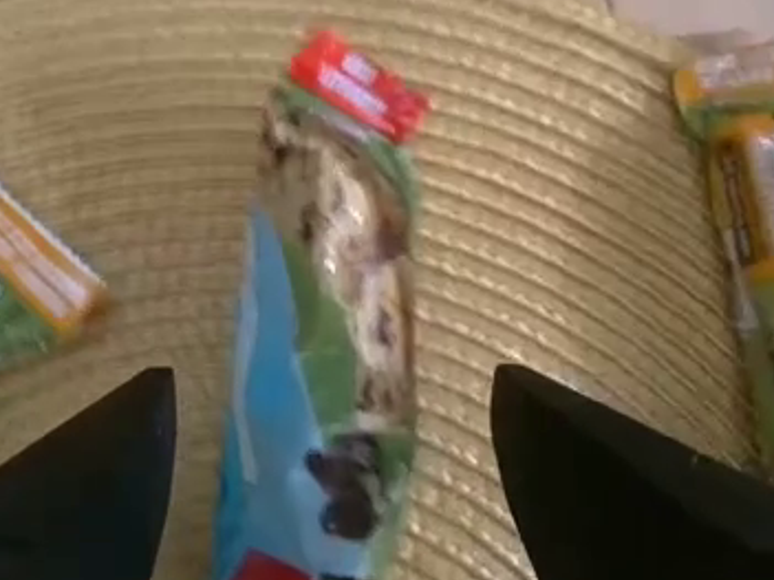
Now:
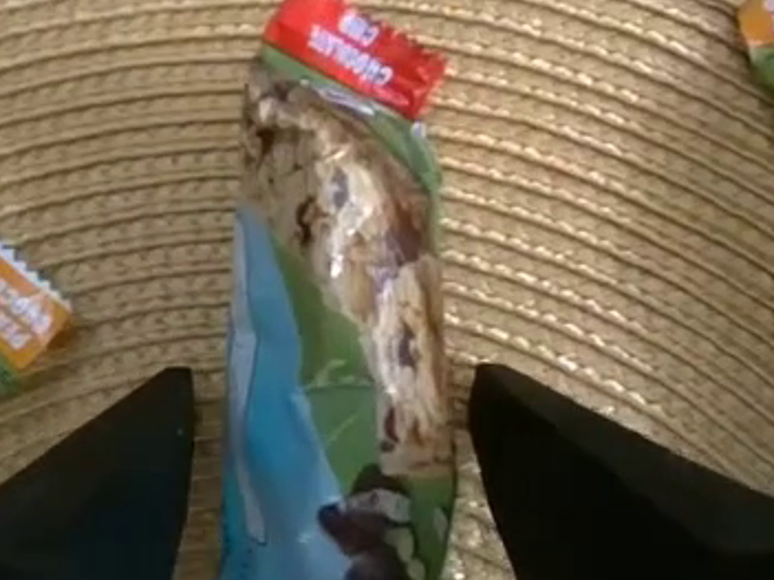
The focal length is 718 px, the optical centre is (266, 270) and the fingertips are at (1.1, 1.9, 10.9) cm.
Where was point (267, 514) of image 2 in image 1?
[261, 461]
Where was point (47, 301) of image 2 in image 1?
[84, 279]
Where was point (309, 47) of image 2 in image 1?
[319, 82]
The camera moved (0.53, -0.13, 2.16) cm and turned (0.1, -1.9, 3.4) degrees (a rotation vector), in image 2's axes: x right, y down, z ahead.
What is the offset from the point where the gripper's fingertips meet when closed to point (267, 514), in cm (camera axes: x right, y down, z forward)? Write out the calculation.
Same point in image 1: (261, 461)
Lens distortion: small
Corrected for the turn = (261, 461) rotated by (-0.1, 1.9, -3.4) degrees = (296, 462)
Shift in y = 462 - 514 = -52 px
Pixels from centre = 462 - 270 = 192 px
Depth = (focal length * move down - pixels from centre * move ahead) / shift = (718 * (-0.13) - 192 * 2.16) / (-52) = (-93.34 - 414.72) / (-52) = -508.06 / (-52) = 9.8 cm
Right of the camera = (x - centre x) * depth / focal length = (267 - 266) * 9.8 / 718 = 0.0 cm
Down from the camera = (y - centre y) * depth / focal length = (514 - 270) * 9.8 / 718 = 3.3 cm
From the fingertips = (right, down, depth) - fingertips = (0.0, 3.3, 9.8) - (1.1, 1.9, 10.9) = (-1.1, 1.4, -1.1) cm
Between the fingers? yes
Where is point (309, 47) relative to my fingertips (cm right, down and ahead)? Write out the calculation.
Same point in image 1: (319, 82)
Lens distortion: small
Corrected for the turn = (319, 82) rotated by (-0.1, 1.9, -3.4) degrees = (332, 79)
Shift in y = 79 - 47 = 32 px
Pixels from centre = 79 - 270 = -191 px
Depth = (focal length * move down - pixels from centre * move ahead) / shift = (718 * (-0.13) - (-191) * 2.16) / 32 = (-93.34 - (-412.56)) / 32 = 319.22 / 32 = 10.0 cm
Right of the camera = (x - centre x) * depth / focal length = (309 - 266) * 10.0 / 718 = 0.6 cm
Down from the camera = (y - centre y) * depth / focal length = (47 - 270) * 10.0 / 718 = -3.1 cm
From the fingertips = (right, down, depth) - fingertips = (0.6, -3.1, 10.0) - (1.1, 1.9, 10.9) = (-0.5, -5.0, -0.9) cm
Between the fingers? no
